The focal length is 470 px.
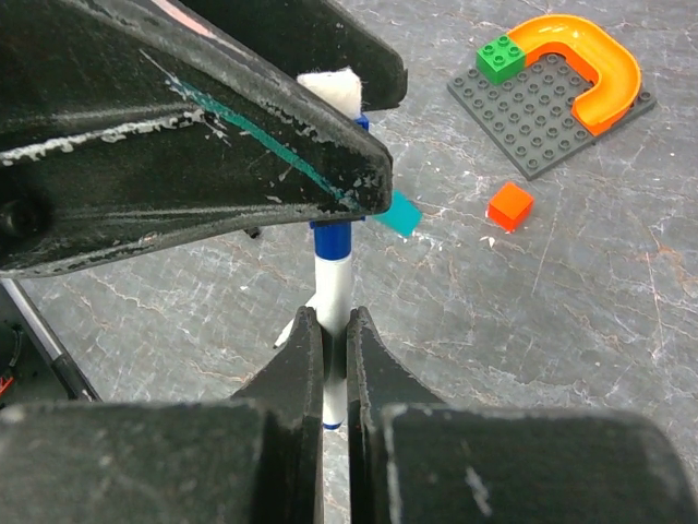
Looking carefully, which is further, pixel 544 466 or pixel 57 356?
pixel 57 356

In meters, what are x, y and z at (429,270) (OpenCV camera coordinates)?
(0.067, 0.007, 0.397)

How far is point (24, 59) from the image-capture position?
7.6cm

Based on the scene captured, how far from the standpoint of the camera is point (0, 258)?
0.299ft

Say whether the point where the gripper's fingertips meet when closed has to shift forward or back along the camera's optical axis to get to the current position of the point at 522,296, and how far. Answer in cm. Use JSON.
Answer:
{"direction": "forward", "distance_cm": 22.4}

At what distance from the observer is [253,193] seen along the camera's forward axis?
9.1cm

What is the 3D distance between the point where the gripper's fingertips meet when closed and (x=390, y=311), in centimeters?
24.6

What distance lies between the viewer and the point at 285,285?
42.0cm

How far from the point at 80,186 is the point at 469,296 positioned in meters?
0.329

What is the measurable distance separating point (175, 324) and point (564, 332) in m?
0.331

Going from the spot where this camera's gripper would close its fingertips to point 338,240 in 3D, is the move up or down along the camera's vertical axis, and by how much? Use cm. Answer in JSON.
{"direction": "up", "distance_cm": 2.2}

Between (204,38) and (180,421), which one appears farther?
(204,38)

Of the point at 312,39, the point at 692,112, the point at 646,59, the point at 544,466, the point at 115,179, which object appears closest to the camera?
the point at 544,466

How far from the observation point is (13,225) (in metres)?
0.091

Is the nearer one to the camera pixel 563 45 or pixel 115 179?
pixel 115 179

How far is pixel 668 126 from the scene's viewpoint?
0.398 metres

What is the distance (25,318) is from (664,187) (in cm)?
59.6

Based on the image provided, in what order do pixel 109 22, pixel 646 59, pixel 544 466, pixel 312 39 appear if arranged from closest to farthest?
pixel 544 466 → pixel 109 22 → pixel 312 39 → pixel 646 59

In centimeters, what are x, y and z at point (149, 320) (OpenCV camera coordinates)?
(-18.6, 5.5, 43.7)

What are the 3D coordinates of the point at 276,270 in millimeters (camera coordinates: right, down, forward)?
(-66, 7, 428)

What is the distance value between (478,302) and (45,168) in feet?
1.100

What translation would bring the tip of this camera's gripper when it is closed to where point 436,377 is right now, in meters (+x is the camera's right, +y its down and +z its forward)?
(0.071, 0.072, 0.215)

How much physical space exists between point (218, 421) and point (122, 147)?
0.225ft

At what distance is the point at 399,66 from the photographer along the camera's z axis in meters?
0.121

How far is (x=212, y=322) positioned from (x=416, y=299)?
0.183 metres

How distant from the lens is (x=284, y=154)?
8.5cm

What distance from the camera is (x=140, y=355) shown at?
42.6cm
